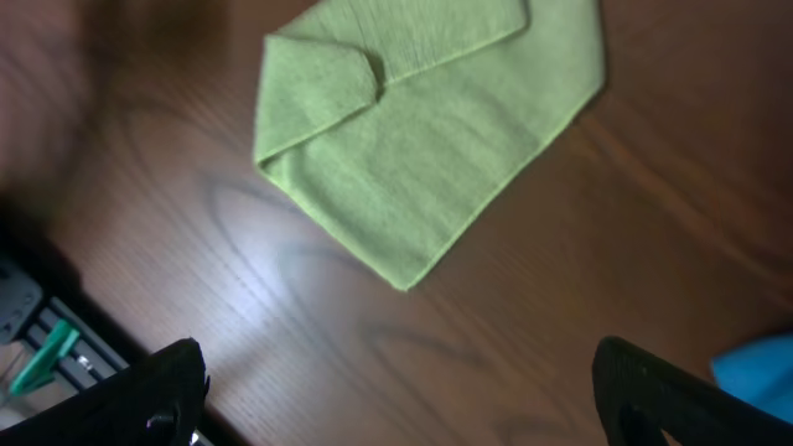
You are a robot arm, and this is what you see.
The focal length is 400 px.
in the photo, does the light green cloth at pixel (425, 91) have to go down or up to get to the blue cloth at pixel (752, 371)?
down
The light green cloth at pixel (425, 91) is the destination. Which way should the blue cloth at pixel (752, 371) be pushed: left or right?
left
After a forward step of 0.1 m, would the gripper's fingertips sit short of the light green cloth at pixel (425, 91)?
Yes
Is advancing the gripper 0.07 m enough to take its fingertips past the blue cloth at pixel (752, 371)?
No
